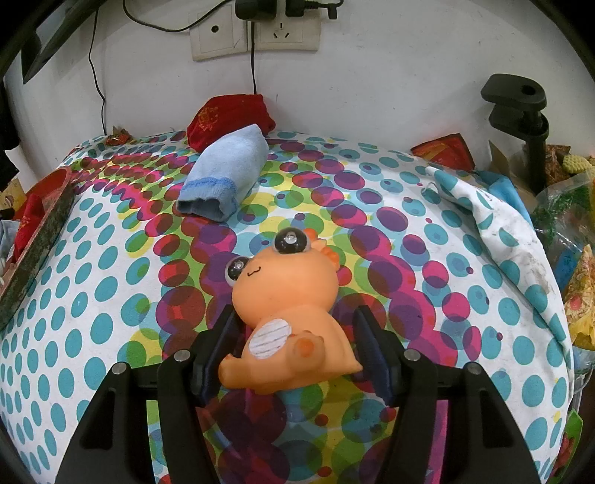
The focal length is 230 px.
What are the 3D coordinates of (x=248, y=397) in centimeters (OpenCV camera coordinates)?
(-2.4, 7.2, 9.7)

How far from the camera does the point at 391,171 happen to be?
22.1 cm

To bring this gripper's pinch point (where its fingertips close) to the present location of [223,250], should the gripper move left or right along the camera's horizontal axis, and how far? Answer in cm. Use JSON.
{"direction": "left", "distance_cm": 5.2}

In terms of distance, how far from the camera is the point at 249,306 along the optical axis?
93mm

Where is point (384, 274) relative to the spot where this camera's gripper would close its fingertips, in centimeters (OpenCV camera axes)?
(5.7, -2.2, 1.3)

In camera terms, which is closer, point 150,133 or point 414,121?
point 414,121

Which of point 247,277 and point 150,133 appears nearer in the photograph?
point 247,277

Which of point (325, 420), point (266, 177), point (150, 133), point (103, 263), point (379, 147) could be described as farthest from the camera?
point (150, 133)

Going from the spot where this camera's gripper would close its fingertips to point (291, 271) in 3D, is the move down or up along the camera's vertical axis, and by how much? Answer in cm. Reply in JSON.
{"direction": "up", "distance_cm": 2.9}

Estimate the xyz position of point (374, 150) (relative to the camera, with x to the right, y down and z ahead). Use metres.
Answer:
(0.095, -0.125, 0.250)

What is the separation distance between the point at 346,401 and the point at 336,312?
5.1 cm

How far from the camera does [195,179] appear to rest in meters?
0.167

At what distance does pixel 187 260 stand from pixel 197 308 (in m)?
0.040

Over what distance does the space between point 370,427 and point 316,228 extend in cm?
13.6

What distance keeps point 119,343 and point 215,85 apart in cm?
31.6

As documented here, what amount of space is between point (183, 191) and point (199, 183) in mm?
21

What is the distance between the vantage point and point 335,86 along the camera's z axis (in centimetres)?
21.7

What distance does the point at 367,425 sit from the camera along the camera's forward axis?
8.6 cm

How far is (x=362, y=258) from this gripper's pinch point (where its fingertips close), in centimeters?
5.8

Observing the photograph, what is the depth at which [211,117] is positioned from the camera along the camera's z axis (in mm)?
217

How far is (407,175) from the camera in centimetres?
21.9

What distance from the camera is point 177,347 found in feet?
0.364

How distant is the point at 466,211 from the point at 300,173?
178mm

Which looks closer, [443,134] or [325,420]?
[325,420]

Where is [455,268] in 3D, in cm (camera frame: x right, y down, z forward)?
(12.1, 1.3, 14.4)

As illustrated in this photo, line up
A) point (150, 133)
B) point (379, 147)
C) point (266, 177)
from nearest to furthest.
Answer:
point (266, 177) → point (379, 147) → point (150, 133)

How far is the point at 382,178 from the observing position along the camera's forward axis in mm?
212
